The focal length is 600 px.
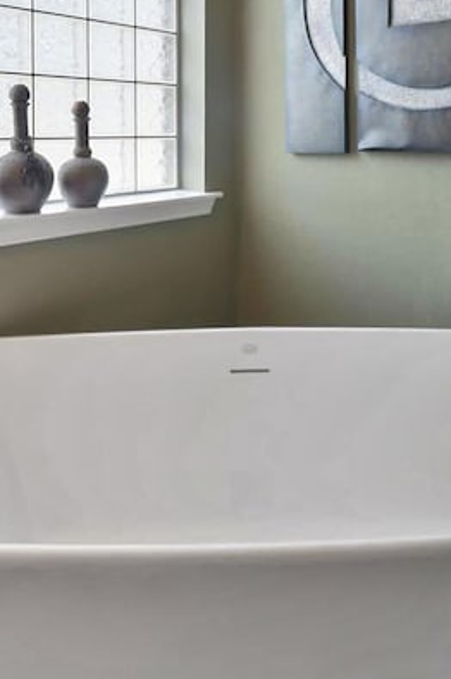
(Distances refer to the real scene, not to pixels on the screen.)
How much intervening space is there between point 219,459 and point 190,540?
19 cm

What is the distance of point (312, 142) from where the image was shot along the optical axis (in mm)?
1831

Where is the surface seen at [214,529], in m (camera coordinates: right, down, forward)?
(-0.02, 0.42, 1.70)

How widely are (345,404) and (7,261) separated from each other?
0.95 metres

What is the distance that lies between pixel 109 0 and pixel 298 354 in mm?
1295

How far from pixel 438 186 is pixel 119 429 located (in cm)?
107

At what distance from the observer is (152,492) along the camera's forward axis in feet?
5.45

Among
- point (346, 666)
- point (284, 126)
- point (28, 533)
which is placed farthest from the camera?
point (284, 126)

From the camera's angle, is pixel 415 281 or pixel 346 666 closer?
pixel 346 666

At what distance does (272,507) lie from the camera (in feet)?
5.54

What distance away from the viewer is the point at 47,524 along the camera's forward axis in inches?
63.4

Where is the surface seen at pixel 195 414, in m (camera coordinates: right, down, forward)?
(-0.07, 0.16, 1.64)

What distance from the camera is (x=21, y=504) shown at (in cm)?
156

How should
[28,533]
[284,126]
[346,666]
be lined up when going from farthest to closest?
[284,126] → [28,533] → [346,666]

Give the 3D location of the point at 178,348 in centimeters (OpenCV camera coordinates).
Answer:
(-12, 0, 160)

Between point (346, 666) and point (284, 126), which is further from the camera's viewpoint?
point (284, 126)

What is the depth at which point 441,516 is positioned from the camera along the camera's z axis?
5.33ft

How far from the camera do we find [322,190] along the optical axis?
6.20 feet

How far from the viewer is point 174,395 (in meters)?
1.63

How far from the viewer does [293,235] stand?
6.63 ft

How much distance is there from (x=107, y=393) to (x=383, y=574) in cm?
93

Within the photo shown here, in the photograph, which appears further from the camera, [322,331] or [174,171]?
[174,171]

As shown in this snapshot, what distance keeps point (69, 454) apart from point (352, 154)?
1133 millimetres
